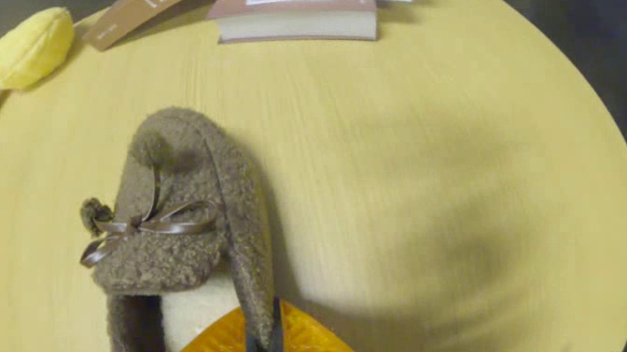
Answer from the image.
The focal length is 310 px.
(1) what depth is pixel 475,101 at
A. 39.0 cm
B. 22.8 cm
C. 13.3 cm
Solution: B.
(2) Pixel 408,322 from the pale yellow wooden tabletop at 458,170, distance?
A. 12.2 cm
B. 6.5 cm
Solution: A.
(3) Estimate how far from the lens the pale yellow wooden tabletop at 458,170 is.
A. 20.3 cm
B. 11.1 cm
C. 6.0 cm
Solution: A.
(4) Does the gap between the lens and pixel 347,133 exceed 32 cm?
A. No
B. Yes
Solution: A.
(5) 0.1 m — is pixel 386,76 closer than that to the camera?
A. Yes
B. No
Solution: B.
